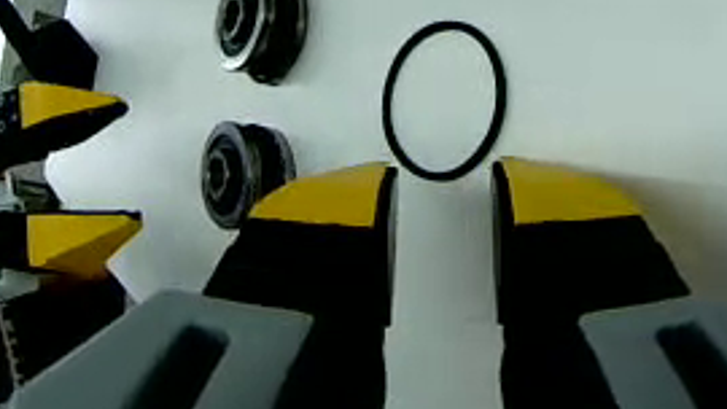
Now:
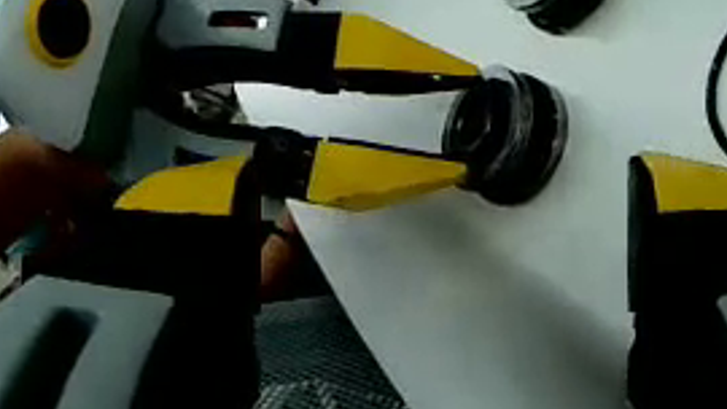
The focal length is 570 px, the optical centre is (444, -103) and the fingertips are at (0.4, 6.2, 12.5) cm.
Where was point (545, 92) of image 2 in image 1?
[269, 137]
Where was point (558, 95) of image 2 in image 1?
[282, 138]
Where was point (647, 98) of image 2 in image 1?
[343, 131]
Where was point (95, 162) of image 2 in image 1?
out of view
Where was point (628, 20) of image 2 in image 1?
[322, 65]
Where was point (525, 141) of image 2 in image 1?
[257, 182]
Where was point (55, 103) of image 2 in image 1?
out of view
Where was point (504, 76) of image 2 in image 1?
[230, 130]
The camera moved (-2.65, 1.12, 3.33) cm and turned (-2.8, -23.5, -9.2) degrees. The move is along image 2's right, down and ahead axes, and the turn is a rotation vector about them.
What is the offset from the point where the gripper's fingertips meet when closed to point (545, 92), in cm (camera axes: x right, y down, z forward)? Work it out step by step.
Same point in image 1: (269, 137)
Lens distortion: too large to triangulate
Estimated depth: about 16.3 cm
Right of the camera: about 3.0 cm
Down from the camera: about 5.9 cm
Offset = (right, down, depth) - fingertips = (3.0, 5.9, 16.3) - (0.4, 6.2, 12.5) = (2.6, -0.3, 3.8) cm
Between the fingers? no
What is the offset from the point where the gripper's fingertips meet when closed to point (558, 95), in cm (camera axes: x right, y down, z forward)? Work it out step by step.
Same point in image 1: (282, 138)
Lens distortion: too large to triangulate
Estimated depth: about 16.7 cm
Right of the camera: about 3.5 cm
Down from the camera: about 6.2 cm
Offset = (right, down, depth) - fingertips = (3.5, 6.2, 16.7) - (0.4, 6.2, 12.5) = (3.1, 0.0, 4.2) cm
Between the fingers? no
